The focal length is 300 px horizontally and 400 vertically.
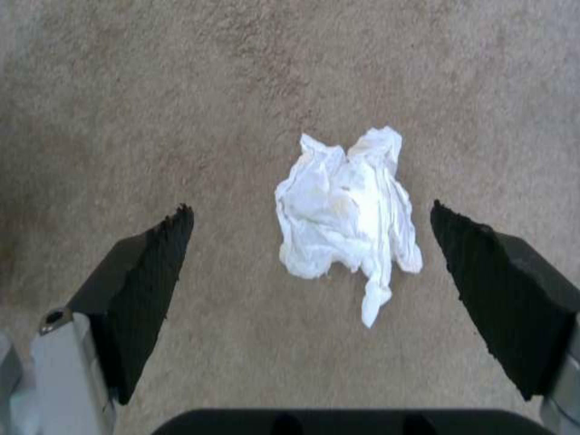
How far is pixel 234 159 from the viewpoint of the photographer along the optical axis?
0.25 metres

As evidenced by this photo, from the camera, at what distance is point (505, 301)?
0.08m

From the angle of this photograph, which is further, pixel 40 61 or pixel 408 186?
pixel 40 61

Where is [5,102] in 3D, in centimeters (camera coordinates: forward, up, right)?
(29.1, 8.5, -28.7)

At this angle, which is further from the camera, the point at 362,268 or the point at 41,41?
the point at 41,41

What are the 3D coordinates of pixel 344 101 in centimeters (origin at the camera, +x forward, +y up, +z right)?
(24.4, 7.2, 4.3)

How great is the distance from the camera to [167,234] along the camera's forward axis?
103 mm

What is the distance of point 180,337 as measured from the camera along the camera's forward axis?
0.24 meters

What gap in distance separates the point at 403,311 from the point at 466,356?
4.9cm

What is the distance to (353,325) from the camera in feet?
0.73

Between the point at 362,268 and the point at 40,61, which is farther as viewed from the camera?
the point at 40,61

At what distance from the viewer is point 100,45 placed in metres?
0.28

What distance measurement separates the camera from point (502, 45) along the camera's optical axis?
232 mm

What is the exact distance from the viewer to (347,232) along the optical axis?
8.52 inches

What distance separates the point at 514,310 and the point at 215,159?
8.70 inches

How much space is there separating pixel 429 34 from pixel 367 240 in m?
0.14

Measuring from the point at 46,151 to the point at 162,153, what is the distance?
0.12 m

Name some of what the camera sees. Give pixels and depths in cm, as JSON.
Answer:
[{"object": "tissue", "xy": [348, 211], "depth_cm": 21.6}]
